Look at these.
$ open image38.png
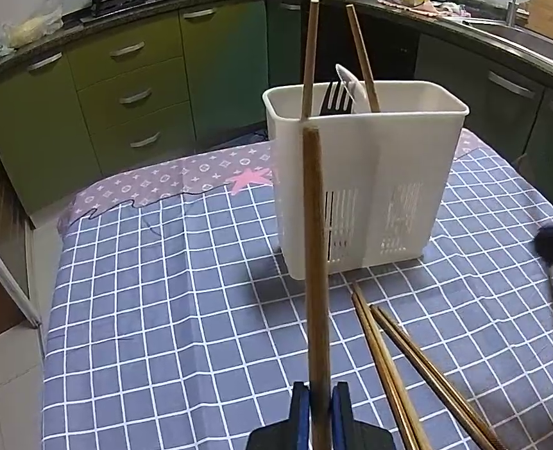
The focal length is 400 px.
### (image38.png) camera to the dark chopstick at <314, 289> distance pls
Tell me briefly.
4.9 inches or so.

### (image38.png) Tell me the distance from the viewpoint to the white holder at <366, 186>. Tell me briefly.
Looks like 11.4 inches.

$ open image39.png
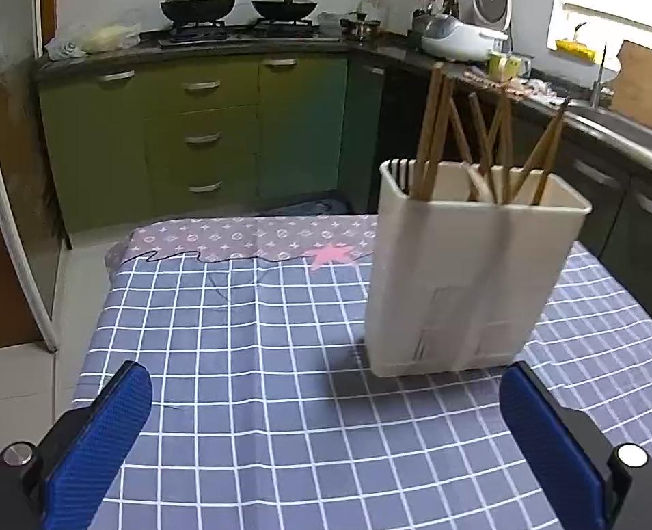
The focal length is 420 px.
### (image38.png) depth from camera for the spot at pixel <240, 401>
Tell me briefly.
Around 10.4 inches.

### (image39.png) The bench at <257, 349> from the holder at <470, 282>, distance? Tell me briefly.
Approximately 7.0 inches.

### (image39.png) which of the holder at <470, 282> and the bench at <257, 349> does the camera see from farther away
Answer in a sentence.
The bench is further away.

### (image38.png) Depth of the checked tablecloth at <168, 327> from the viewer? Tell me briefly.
Depth: 12.6 inches.

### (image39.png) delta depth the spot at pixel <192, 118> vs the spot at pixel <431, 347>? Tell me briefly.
47.9 inches farther.

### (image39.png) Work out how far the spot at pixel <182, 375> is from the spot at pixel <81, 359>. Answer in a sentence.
My estimate is 43.4 inches.

